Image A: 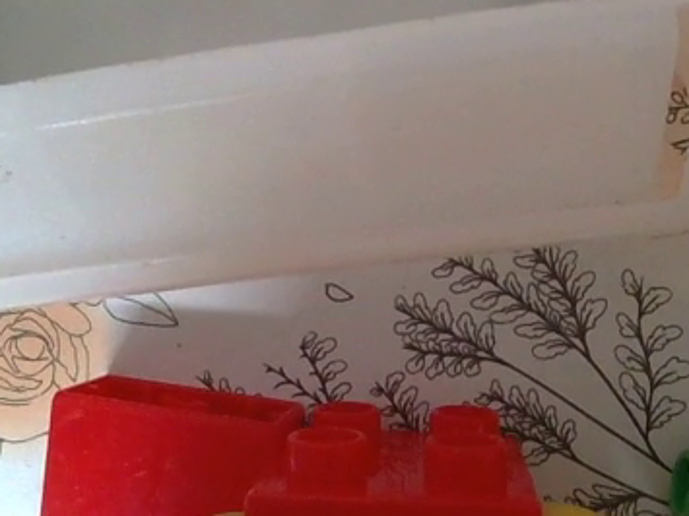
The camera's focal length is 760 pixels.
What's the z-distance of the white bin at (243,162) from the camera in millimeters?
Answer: 74
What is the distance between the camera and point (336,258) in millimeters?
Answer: 81
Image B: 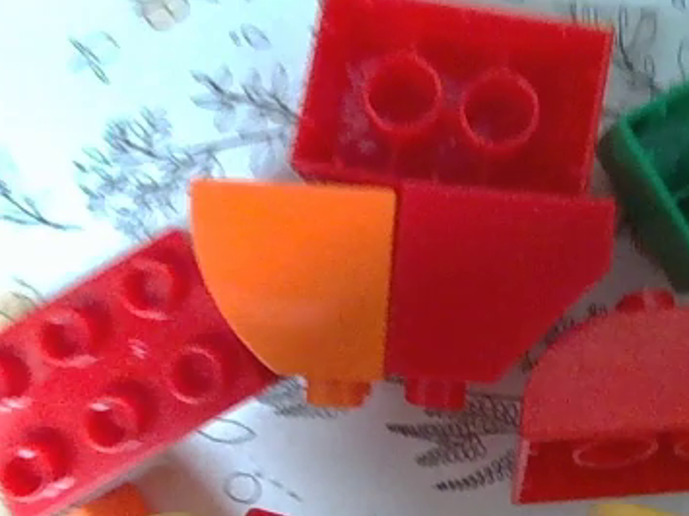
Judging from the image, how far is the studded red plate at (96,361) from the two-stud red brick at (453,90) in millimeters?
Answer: 75
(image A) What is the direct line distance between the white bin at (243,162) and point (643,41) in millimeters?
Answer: 38
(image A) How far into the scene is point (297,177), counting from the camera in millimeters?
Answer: 75
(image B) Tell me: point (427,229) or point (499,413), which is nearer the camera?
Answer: point (427,229)
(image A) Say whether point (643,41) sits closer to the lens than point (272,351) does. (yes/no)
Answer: yes
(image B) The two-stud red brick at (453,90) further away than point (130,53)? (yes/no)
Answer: no
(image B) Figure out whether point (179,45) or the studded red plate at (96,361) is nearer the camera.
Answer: studded red plate at (96,361)
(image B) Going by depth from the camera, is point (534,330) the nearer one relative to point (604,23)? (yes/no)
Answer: yes
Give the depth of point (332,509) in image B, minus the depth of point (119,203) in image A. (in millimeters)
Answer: 64
